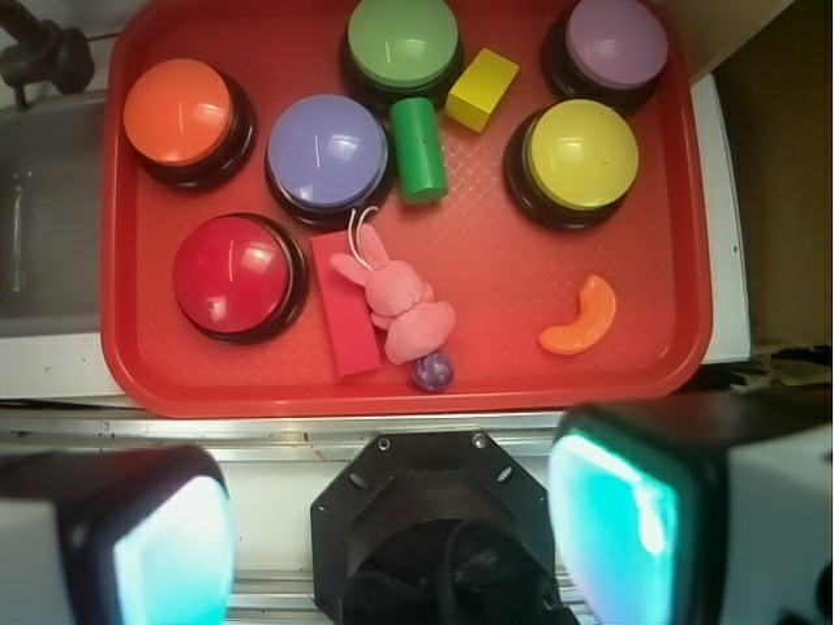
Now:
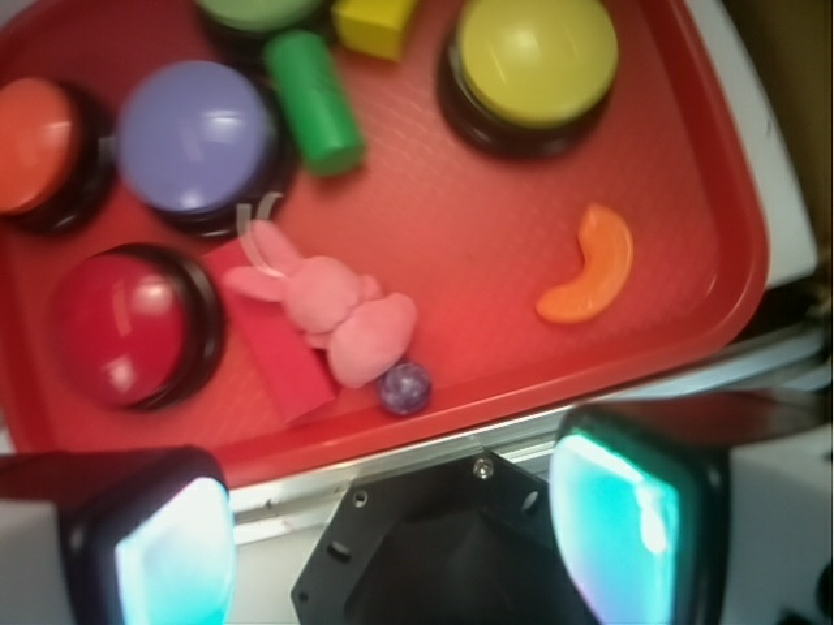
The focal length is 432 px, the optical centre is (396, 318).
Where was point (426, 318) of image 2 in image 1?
[457, 325]
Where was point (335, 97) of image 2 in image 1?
[436, 152]
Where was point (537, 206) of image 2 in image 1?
[554, 264]
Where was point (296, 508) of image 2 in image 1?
[330, 442]
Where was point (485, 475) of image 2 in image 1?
[479, 446]
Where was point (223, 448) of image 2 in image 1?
[278, 387]
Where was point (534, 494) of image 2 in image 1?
[509, 469]
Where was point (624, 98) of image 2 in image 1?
[634, 203]
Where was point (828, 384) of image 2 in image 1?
hidden
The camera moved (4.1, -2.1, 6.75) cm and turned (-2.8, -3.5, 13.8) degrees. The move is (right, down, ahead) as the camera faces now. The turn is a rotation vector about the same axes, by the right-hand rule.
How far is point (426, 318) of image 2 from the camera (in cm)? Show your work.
In image 1: (457, 325)
Lens distortion: small
Corrected for the turn = (457, 325) rotated by (2.8, 3.5, -13.8) degrees = (481, 286)
Disparity in x = 481 - 426 = 55 px
Pixels from centre = 481 - 396 = 85 px
Depth = (focal length * move right - pixels from centre * move ahead) / disparity = (432 * 4.1 - 85 * 6.75) / 55 = (1771.2 - 573.75) / 55 = 1197.45 / 55 = 21.8 cm
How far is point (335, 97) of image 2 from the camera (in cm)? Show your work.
In image 1: (436, 152)
Lens distortion: small
Corrected for the turn = (436, 152) rotated by (2.8, 3.5, -13.8) degrees = (419, 118)
Disparity in x = 419 - 335 = 84 px
Pixels from centre = 419 - 396 = 23 px
Depth = (focal length * move right - pixels from centre * move ahead) / disparity = (432 * 4.1 - 23 * 6.75) / 84 = (1771.2 - 155.25) / 84 = 1615.95 / 84 = 19.2 cm
